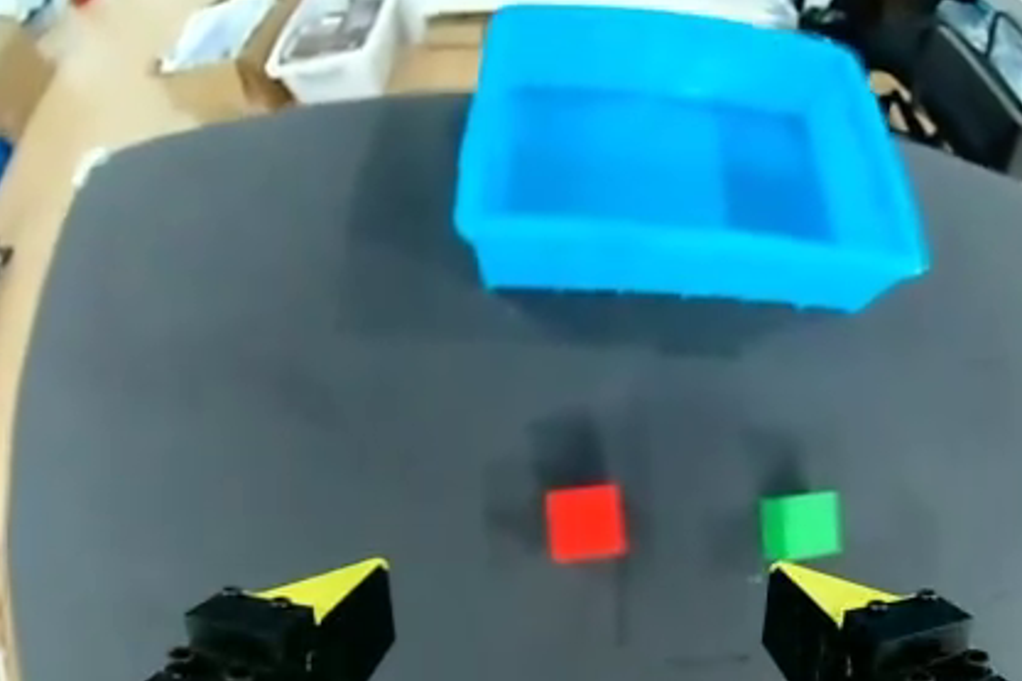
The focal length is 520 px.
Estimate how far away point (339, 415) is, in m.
0.250
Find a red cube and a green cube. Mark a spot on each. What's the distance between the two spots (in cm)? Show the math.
Red cube: pixel (582, 522), depth ~ 21.7 cm
Green cube: pixel (800, 522), depth ~ 22.2 cm
Difference across the image ~ 10.3 cm
Depth difference = 22.2 - 21.7 = 0.5 cm
Straight-line distance = sqrt(difference across the image**2 + depth difference**2) = sqrt(10.3**2 + 0.5**2) = 10.3 cm
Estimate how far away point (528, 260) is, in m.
0.240
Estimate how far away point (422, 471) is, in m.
0.247
